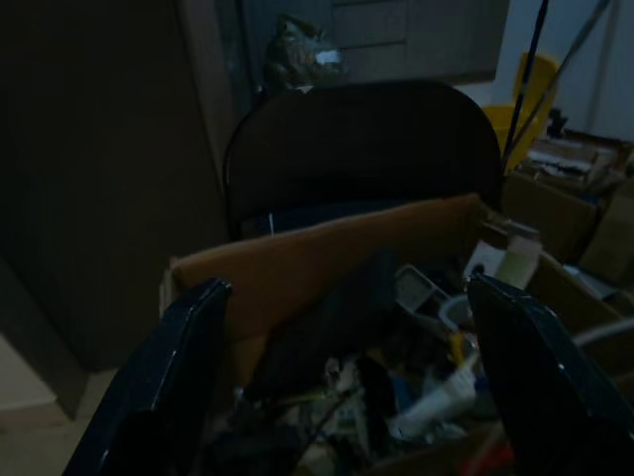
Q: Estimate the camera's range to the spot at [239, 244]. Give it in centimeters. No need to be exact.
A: approx. 51 centimeters
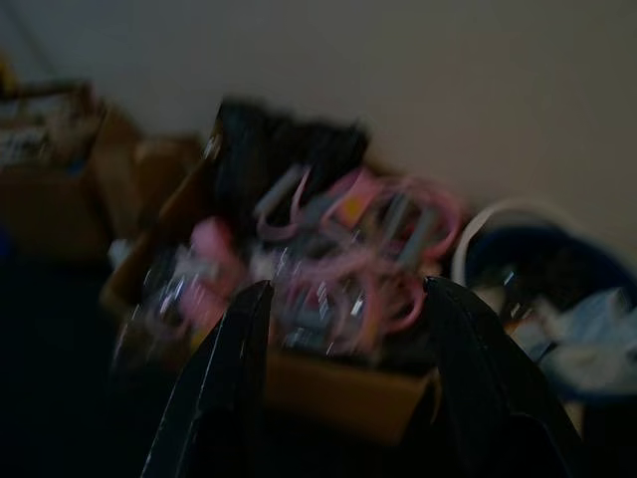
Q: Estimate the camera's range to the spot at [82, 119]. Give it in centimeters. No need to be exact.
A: approx. 90 centimeters
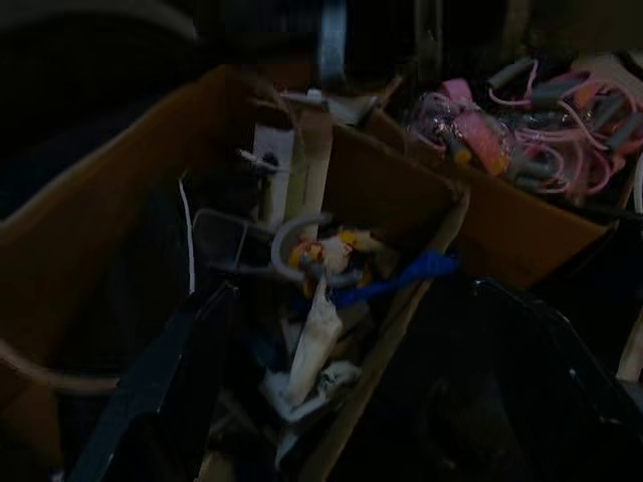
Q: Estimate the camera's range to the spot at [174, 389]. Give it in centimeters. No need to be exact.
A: approx. 7 centimeters
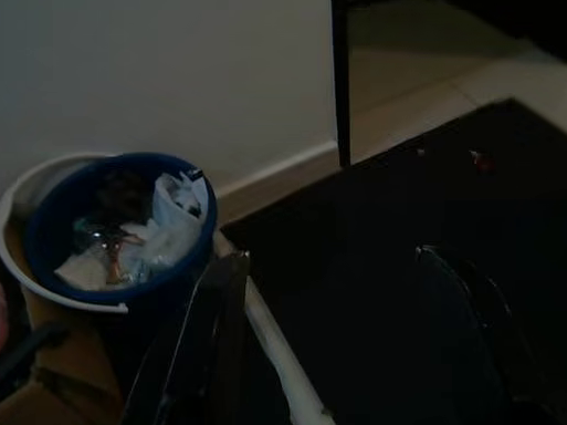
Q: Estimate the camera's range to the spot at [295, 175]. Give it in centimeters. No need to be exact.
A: approx. 108 centimeters
